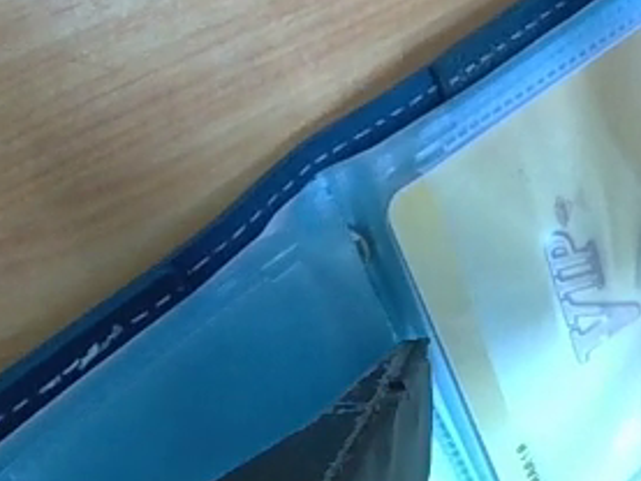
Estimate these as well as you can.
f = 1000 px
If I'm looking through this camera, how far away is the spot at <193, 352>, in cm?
Its depth is about 13.6cm.

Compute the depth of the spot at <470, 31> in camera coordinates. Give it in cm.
I'd estimate 14.3cm.

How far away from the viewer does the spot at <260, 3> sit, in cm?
Roughly 12.7cm.

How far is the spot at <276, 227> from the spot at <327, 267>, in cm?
I'd say 1.0cm.

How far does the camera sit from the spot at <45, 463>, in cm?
Close to 13.0cm.

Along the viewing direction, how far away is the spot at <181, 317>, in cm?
About 13.4cm from the camera.

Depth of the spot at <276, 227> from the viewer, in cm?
13.6cm from the camera.

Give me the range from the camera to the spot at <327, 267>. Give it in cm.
Depth: 14.2cm.

